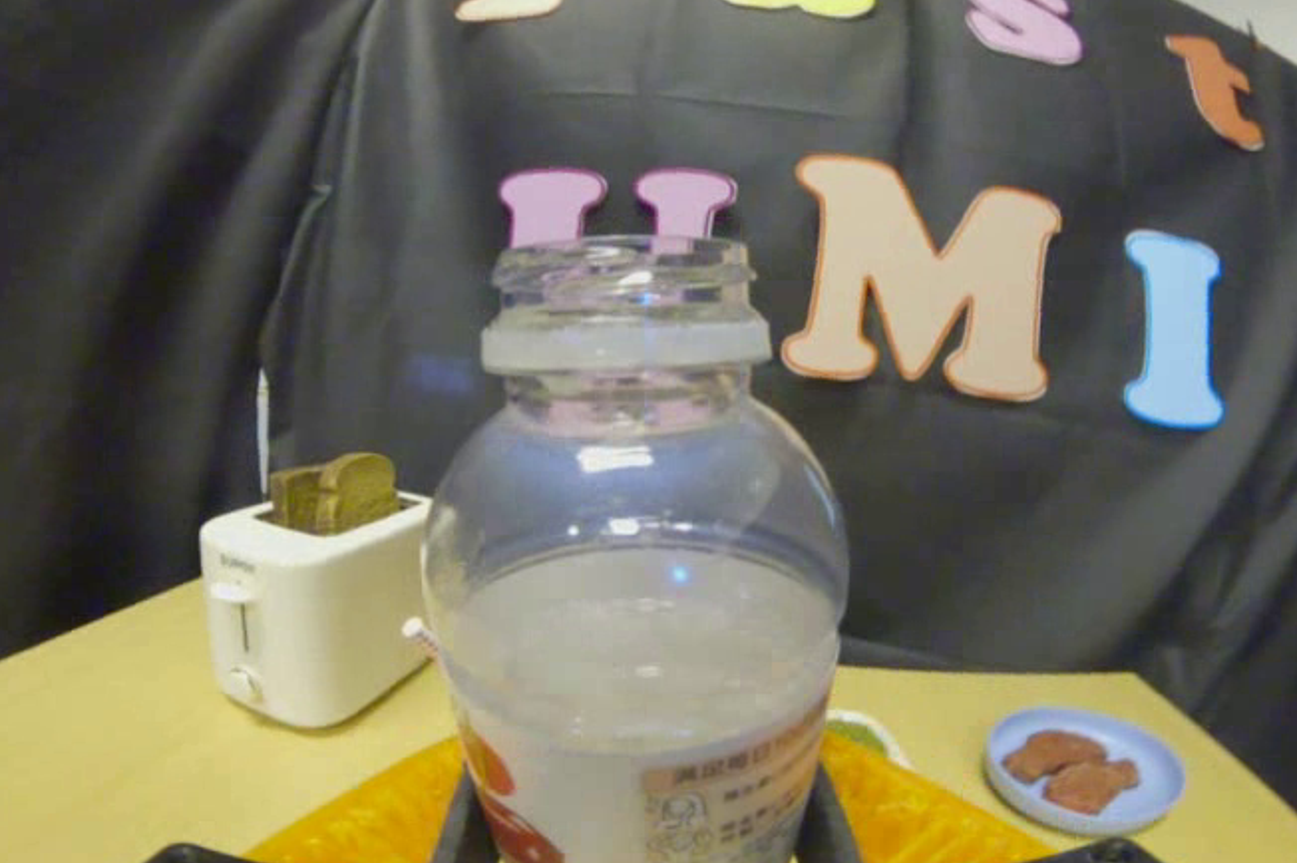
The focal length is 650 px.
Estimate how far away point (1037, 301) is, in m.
0.658
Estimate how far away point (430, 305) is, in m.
0.789
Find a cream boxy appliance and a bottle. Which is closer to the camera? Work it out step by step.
Cream boxy appliance: at (313, 597), depth ≈ 37.6 cm
Bottle: at (631, 531), depth ≈ 8.2 cm
Depths: 8.2 < 37.6
Closer: bottle
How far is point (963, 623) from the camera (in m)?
0.713
